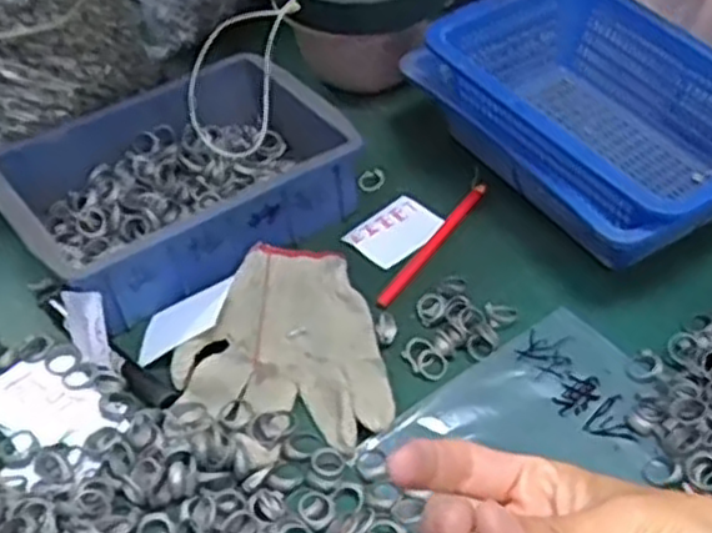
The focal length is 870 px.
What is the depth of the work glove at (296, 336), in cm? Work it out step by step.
Edges: (170, 367), (386, 368)
Real size ≈ 15.1 cm
Size in the image = √((386 − 170)² + (368 − 367)²) = 216 px
Depth = focal length × real size ÷ size in the image = 870 × 15.1 ÷ 216 = 60.8 cm
